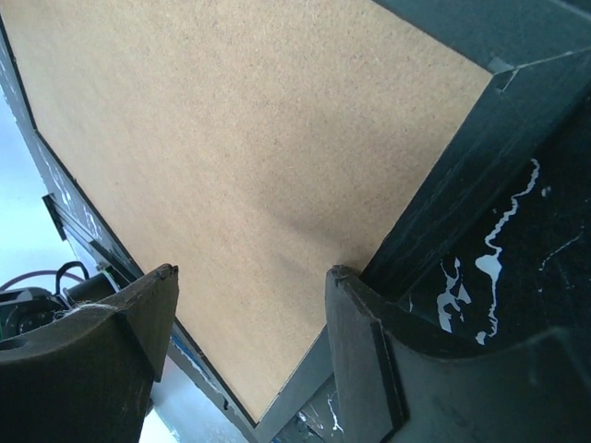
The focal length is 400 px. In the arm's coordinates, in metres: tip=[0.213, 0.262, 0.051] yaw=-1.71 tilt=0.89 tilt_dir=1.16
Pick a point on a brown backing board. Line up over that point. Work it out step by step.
Brown backing board: pixel (247, 122)
Going straight down, the gripper lands at: (308, 237)
Gap right in the image: about -0.036 m
Gap up in the image: about 0.039 m
Image right, in the arm's axes = (cos(yaw), sin(yaw)) = (cos(-1.71), sin(-1.71)) = (-0.139, -0.990)
Image up, in the arm's axes = (-sin(yaw), cos(yaw)) = (0.990, -0.139)
Move = gap right * image right + gap up * image up = -0.036 * (-0.139, -0.990) + 0.039 * (0.990, -0.139) = (0.044, 0.030) m
Goal = tip + move = (0.213, 0.262) + (0.044, 0.030) = (0.257, 0.292) m
Distance to move = sqrt(0.044^2 + 0.030^2) = 0.053 m
Lined up already (within 0.02 m)? 0.053 >= 0.02, so no
